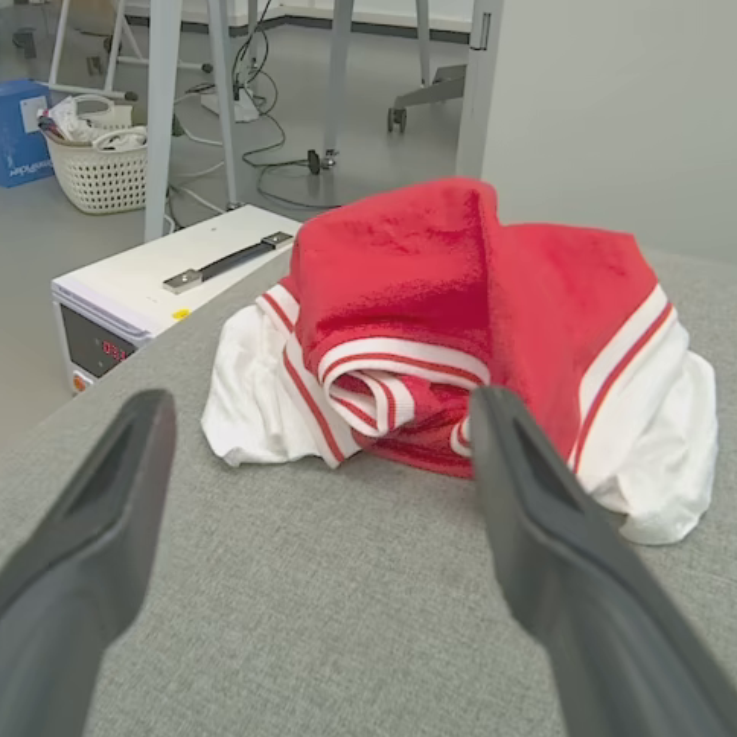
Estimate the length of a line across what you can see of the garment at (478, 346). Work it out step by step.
Real span ≈ 21.5 cm
Endpoints: (255, 304), (714, 392)
Span in the image = √((714 − 255)² + (392 − 304)²) = 467 px
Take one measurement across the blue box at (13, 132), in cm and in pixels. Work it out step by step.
Real span ≈ 21.2 cm
Endpoints: (5, 81), (22, 183)
Span in the image = √((22 − 5)² + (183 − 81)²) = 103 px
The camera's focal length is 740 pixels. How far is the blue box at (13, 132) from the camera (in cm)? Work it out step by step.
Depth = focal length × real span ÷ span in the image = 740 × 21.2 ÷ 103 = 152.3 cm
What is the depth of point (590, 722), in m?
0.07
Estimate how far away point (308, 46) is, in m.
2.72
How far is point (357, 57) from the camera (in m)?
2.70
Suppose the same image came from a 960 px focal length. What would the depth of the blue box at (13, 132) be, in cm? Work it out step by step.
Depth = focal length × real span ÷ span in the image = 960 × 21.2 ÷ 103 = 197.6 cm
